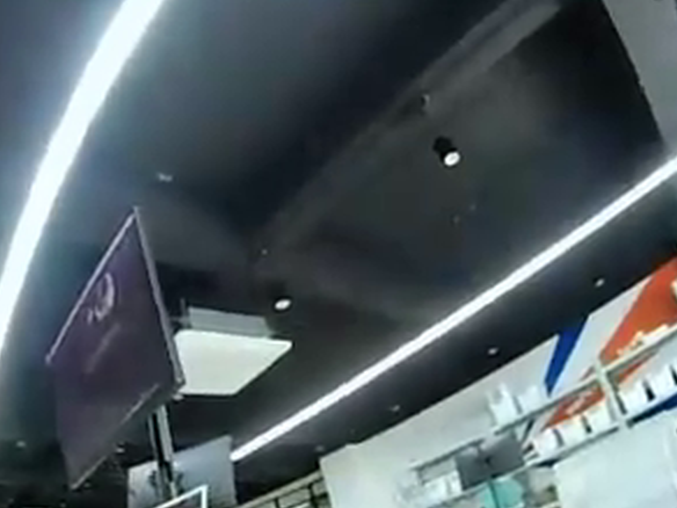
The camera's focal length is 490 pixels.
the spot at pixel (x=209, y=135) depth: 2.63 metres
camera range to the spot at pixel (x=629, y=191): 3.30 metres
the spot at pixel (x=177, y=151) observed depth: 2.65 metres
